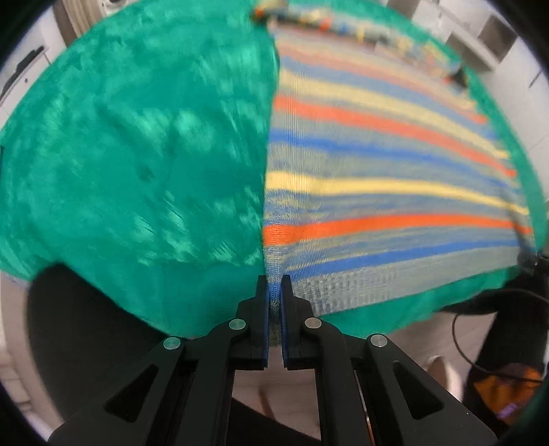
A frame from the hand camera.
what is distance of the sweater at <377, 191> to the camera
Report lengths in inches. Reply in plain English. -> Somewhere near 5.3 inches.
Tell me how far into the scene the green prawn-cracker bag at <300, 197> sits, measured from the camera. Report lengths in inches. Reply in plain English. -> I'd need a view that shows the green prawn-cracker bag, and this one doesn't.
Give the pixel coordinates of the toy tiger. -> I can't spot any toy tiger.
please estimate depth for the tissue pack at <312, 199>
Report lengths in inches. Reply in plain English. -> I don't see a tissue pack.
